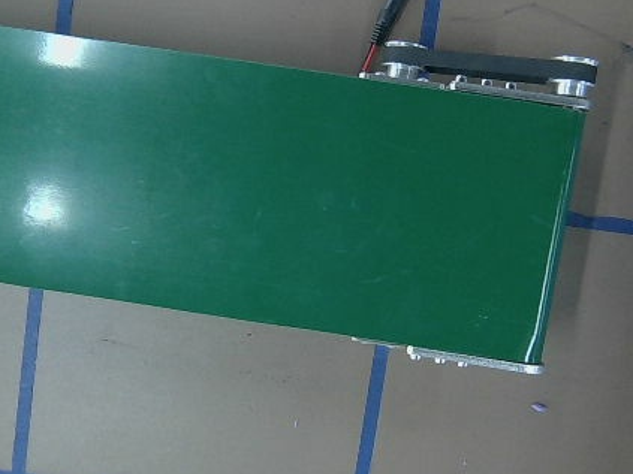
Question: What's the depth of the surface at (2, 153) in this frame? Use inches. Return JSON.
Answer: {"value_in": 16.0}

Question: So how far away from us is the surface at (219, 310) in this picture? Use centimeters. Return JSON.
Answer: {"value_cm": 40.3}

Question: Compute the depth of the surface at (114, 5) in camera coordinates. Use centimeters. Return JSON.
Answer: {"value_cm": 46.2}

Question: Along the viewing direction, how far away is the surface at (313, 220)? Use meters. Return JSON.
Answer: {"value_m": 0.398}

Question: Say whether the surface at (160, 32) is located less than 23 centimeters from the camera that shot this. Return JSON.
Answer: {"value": false}

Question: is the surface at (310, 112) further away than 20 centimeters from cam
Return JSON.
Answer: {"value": true}

